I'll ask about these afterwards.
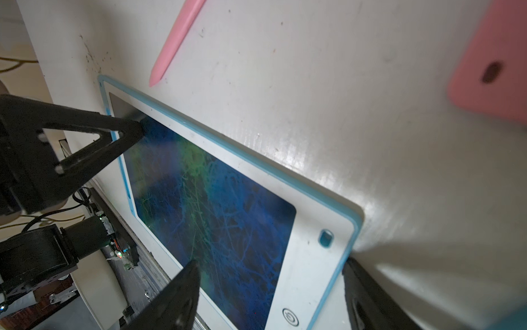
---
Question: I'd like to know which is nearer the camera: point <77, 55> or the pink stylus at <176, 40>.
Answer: The pink stylus at <176, 40>.

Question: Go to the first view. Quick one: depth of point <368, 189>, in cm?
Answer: 7.9 centimeters.

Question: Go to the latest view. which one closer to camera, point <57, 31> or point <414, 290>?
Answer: Point <414, 290>.

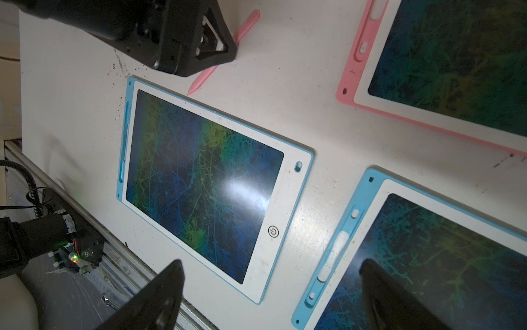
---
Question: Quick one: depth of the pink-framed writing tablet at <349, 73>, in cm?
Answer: 16.5 centimeters.

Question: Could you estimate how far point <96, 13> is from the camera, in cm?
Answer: 12.5 centimeters.

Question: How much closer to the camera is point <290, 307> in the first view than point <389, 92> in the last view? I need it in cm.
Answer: 2.2 centimeters.

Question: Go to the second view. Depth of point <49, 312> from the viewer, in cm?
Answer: 53.1 centimeters.

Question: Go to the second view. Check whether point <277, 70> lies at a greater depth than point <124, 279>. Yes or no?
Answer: No.

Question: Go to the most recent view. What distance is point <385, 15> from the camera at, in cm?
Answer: 15.1 centimeters.

